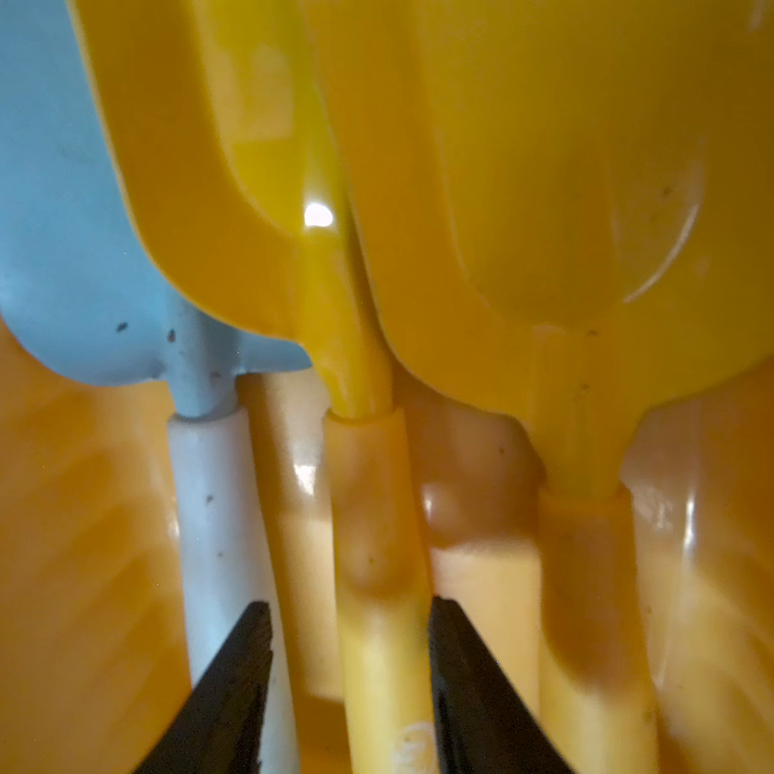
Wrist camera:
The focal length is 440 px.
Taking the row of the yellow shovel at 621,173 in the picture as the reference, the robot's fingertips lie below it.
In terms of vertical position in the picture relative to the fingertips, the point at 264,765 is further down.
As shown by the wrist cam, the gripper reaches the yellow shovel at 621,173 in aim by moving up.
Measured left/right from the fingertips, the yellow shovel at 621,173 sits 43 millimeters to the right.
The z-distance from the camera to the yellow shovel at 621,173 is 70 millimeters.
